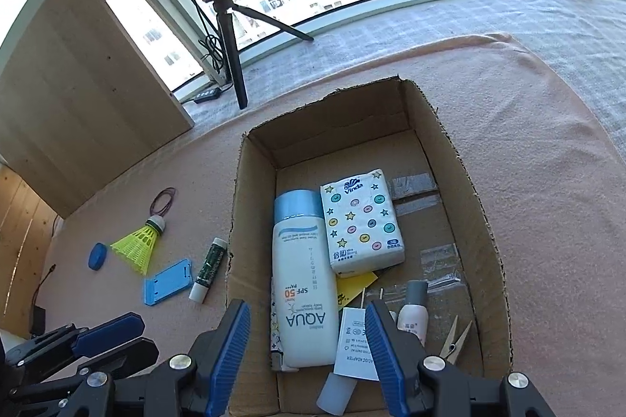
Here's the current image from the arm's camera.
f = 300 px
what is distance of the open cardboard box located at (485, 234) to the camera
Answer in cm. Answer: around 14.3 cm
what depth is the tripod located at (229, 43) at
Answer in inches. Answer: around 13.9 in
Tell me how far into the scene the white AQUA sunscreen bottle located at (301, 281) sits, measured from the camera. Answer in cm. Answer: around 20.2 cm
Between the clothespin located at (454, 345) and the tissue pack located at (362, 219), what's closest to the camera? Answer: the clothespin
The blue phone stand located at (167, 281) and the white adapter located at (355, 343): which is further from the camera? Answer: the blue phone stand
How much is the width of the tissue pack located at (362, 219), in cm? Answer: around 5.0 cm
